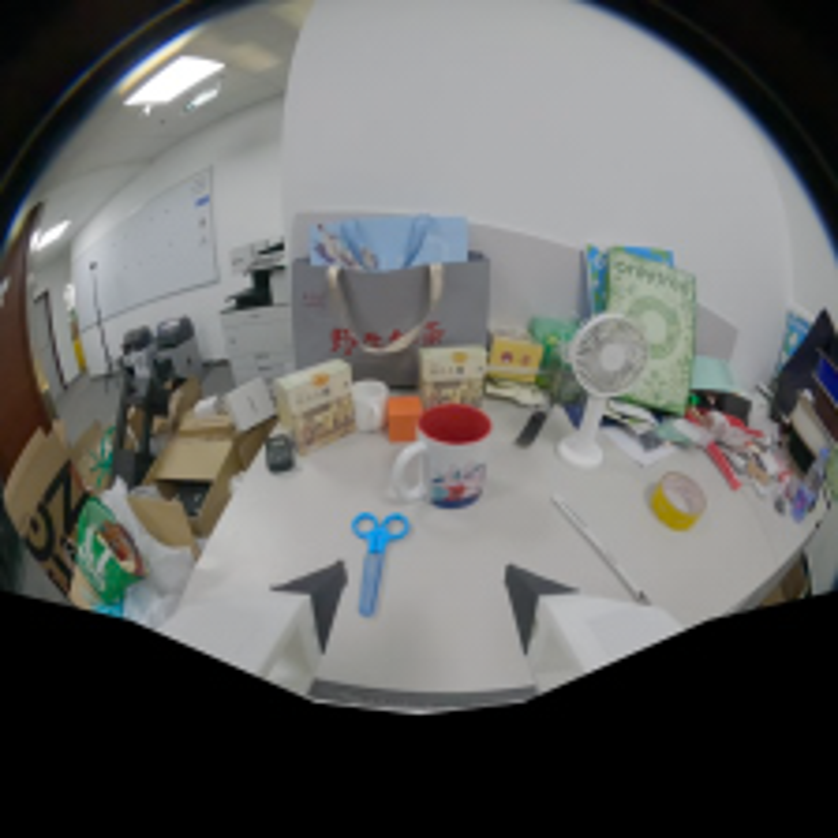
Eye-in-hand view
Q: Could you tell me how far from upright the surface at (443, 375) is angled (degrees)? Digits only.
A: 2
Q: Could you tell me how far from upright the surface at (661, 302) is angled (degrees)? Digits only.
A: 26
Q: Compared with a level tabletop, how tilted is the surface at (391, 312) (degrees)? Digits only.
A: 84
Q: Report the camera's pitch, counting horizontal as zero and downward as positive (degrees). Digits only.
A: 33
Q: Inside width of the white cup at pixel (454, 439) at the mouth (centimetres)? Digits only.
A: 7
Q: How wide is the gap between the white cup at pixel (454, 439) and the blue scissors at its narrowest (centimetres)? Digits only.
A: 2
